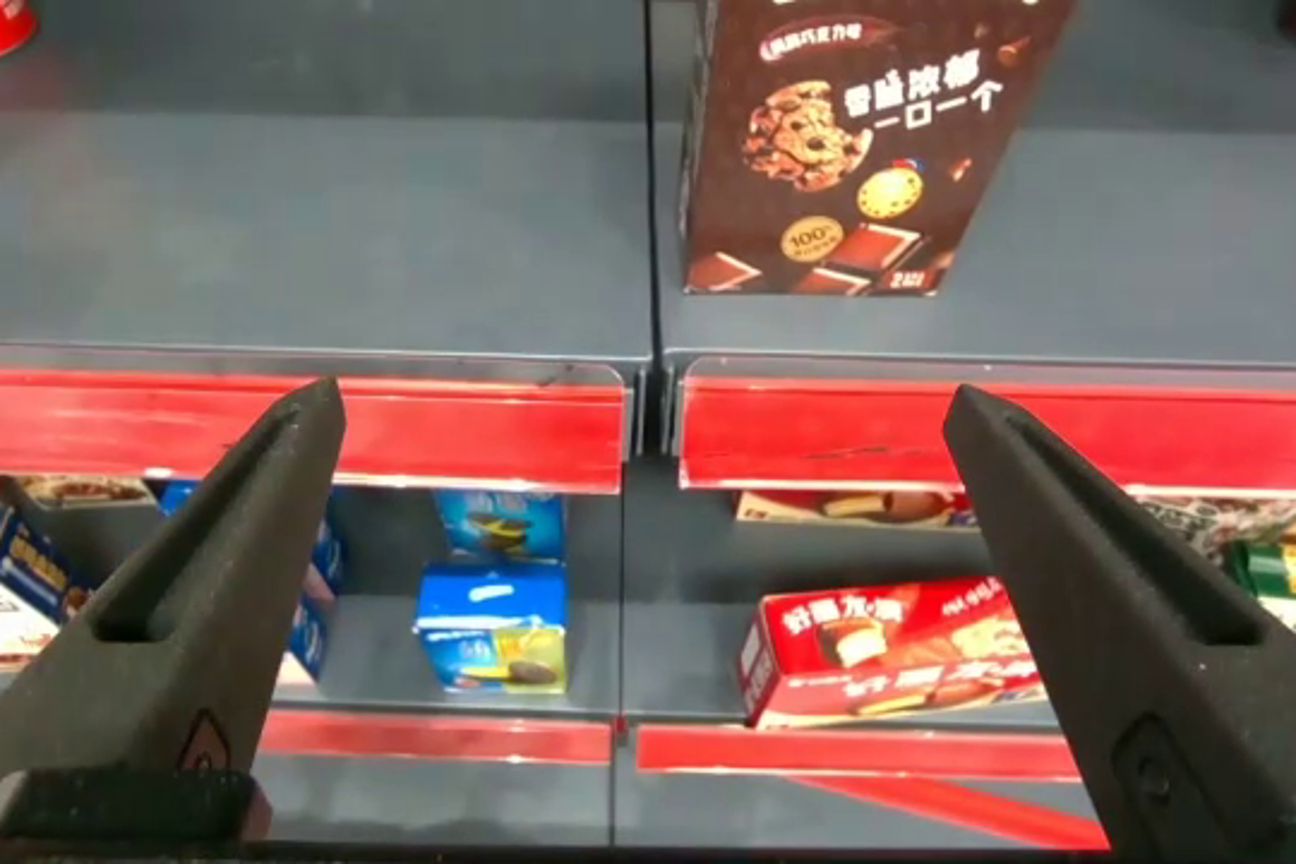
Would the dark blue cracker box at (488, 627) make it through a 20 cm-wide passage?
(A) No (B) Yes
B
Can you tell me which is farther away, the brown cookie box at (862, 94) or the dark blue cracker box at (488, 627)?
(A) the dark blue cracker box (B) the brown cookie box
A
